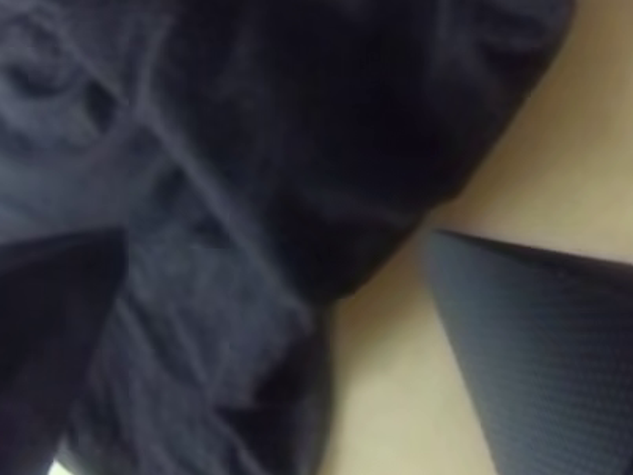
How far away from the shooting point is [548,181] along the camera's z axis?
0.530 ft

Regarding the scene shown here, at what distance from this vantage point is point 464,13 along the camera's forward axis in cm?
15.2

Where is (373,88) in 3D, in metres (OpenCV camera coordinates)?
(0.017, -0.045, 0.159)

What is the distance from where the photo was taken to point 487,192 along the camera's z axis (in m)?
0.171

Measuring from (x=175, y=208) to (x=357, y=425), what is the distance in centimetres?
11.3

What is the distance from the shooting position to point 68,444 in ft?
0.866

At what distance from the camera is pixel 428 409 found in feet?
0.617

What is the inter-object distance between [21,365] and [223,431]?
0.544 ft

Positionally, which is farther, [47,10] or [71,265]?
[47,10]

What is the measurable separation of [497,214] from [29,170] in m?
0.240

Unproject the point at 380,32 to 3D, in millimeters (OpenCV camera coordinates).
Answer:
(21, -64, 161)

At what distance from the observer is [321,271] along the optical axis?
0.176 meters

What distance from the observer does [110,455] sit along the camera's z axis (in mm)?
261

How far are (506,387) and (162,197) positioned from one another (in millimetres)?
168

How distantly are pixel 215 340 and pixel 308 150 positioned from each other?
3.60 inches

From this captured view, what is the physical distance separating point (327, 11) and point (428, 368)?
0.128 m

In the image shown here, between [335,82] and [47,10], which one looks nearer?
[335,82]

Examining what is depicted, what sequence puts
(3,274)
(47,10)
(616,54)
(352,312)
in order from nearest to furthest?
(3,274) < (616,54) < (352,312) < (47,10)

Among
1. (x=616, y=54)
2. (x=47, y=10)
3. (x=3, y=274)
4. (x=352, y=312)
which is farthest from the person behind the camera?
(x=47, y=10)

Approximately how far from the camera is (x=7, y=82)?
0.269m

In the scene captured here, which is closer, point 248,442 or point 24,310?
point 24,310

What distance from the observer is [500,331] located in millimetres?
87

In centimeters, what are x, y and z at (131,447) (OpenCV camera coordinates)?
(-9.2, 11.4, 25.7)
